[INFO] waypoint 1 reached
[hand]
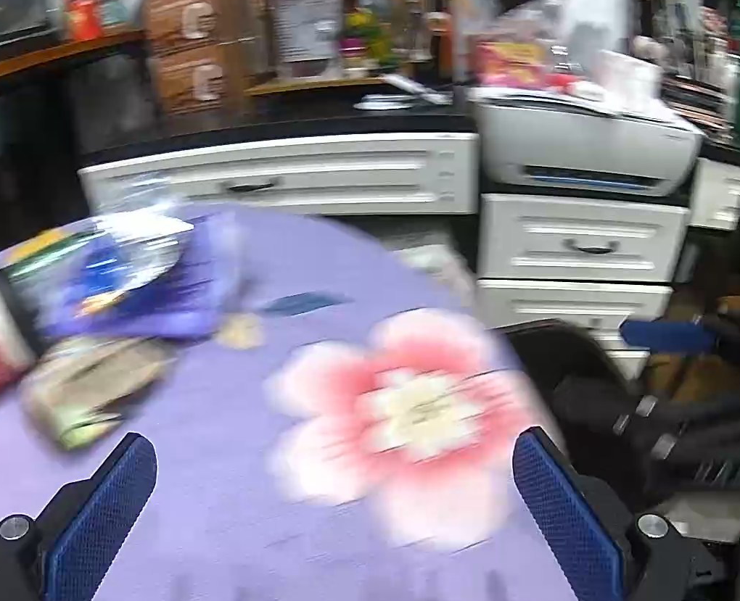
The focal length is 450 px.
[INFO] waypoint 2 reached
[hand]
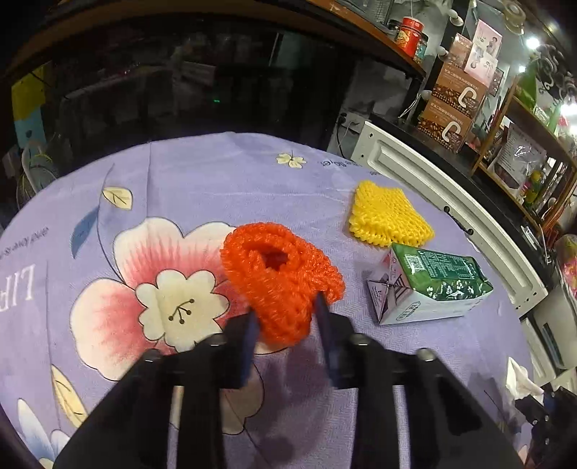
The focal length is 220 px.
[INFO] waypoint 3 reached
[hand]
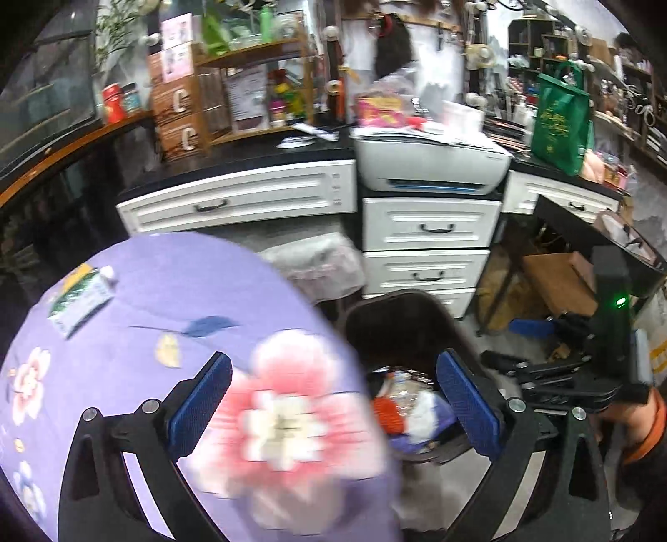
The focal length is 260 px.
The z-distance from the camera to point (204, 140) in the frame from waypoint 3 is 741 mm.
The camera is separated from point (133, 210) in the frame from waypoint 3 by 627 mm.
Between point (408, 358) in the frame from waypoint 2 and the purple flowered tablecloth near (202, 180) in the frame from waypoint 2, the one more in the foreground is point (408, 358) in the frame from waypoint 2.
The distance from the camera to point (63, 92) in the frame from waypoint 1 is 1047 mm.
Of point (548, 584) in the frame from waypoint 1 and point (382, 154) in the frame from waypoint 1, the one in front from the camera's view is point (548, 584) in the frame from waypoint 1.
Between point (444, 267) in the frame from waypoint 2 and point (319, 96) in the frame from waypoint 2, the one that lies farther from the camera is point (319, 96) in the frame from waypoint 2.
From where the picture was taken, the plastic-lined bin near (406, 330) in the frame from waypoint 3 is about 534 mm away.
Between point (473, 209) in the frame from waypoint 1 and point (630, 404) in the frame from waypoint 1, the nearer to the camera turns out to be point (630, 404) in the frame from waypoint 1.
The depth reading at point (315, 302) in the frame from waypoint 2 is 112 mm.
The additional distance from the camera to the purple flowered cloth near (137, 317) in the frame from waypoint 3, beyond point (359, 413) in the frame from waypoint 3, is 75 mm.
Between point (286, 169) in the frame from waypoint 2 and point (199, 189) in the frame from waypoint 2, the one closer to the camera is point (199, 189) in the frame from waypoint 2.
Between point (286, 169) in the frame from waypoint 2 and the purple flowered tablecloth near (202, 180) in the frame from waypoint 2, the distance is 101 mm.
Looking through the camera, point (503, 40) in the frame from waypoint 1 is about 650 mm away.
